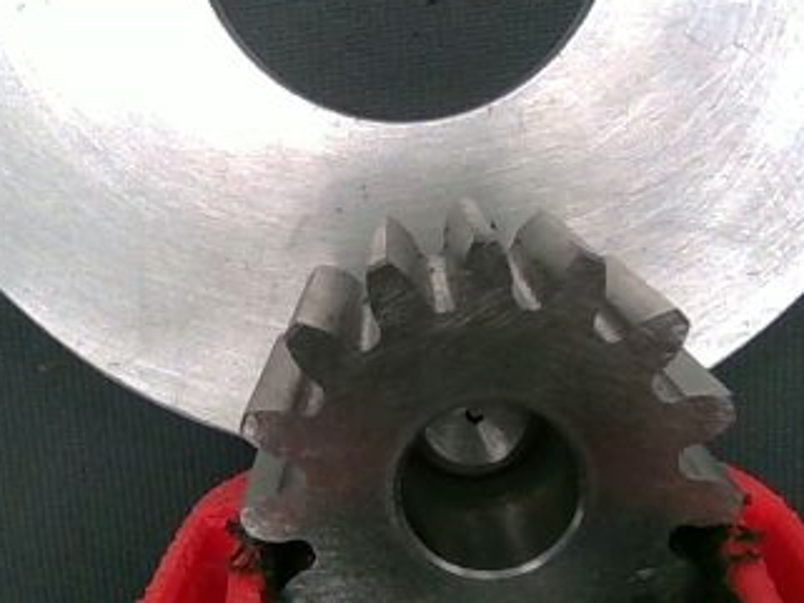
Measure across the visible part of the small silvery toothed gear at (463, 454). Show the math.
Real span ≈ 3.8 cm
Endpoints: (289, 328), (661, 599)
Span in pixels = √((661 - 289)² + (599 - 328)²) = 460 px
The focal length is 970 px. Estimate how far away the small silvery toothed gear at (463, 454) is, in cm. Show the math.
Distance from the camera = focal length × real span / span in pixels = 970 × 3.8 / 460 = 8.0 cm
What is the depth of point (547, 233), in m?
0.090
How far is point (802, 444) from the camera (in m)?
0.132
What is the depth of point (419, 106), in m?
0.124
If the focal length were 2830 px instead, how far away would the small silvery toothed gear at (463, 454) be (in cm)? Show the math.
Distance from the camera = focal length × real span / span in pixels = 2830 × 3.8 / 460 = 23.4 cm
